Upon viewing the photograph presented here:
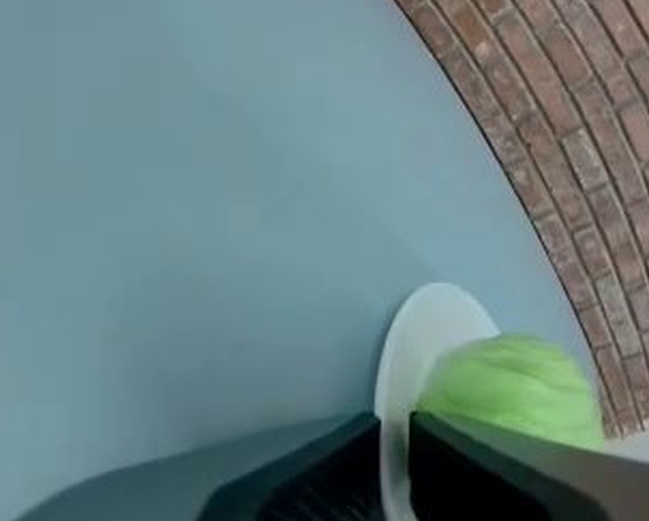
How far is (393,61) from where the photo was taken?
31.6 cm

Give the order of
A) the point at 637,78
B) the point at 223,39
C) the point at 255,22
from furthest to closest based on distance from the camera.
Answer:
1. the point at 637,78
2. the point at 255,22
3. the point at 223,39

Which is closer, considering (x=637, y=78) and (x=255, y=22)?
(x=255, y=22)

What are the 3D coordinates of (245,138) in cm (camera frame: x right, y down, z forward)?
(-3.2, -4.8, 12.6)

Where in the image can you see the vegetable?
(512, 389)

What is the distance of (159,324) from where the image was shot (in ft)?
0.27

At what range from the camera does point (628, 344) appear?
0.50 m

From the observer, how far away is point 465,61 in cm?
48.5

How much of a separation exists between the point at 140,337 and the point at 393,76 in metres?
0.32

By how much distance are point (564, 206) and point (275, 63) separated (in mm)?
574

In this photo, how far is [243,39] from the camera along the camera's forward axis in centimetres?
14.9

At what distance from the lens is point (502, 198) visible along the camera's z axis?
425 mm

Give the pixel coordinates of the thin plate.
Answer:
(429, 348)

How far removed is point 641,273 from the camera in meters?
0.44

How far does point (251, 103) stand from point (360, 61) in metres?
0.17

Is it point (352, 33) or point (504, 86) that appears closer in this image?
point (352, 33)

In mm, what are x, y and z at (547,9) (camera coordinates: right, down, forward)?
(351, -433, 374)

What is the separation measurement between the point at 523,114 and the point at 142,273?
2.005ft

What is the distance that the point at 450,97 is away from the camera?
0.46 metres
